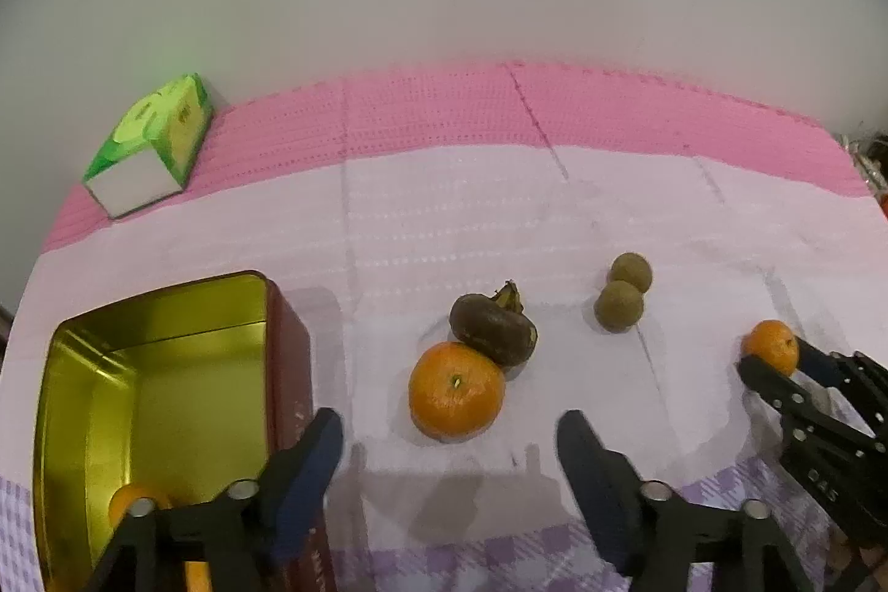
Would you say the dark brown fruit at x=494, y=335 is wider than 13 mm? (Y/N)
Y
